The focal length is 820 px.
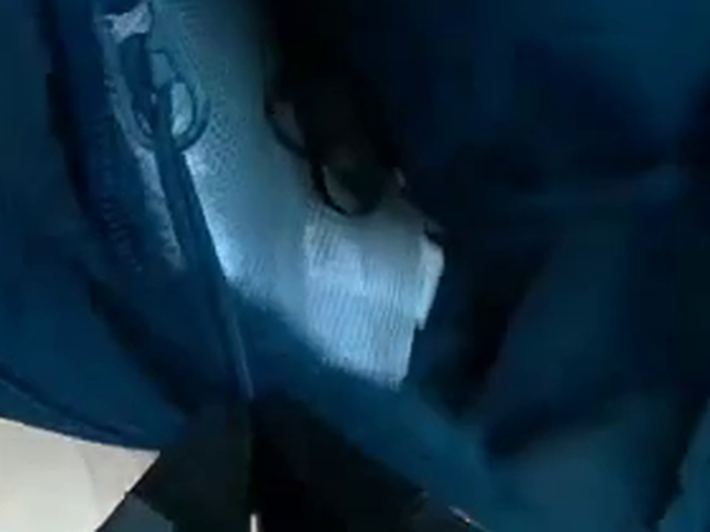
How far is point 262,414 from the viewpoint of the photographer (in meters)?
0.095

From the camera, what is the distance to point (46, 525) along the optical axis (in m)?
0.241

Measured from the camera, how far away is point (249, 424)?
0.299ft

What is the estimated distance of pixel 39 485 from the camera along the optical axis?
0.241 m

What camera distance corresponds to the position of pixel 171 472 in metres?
0.076

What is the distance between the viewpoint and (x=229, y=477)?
0.250ft

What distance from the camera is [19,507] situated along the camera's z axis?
237 mm

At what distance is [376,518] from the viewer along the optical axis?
7.1cm

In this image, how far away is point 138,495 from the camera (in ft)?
0.233
